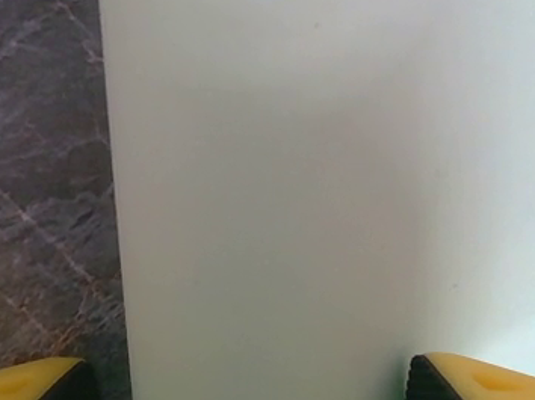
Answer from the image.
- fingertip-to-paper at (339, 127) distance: 4.2 cm
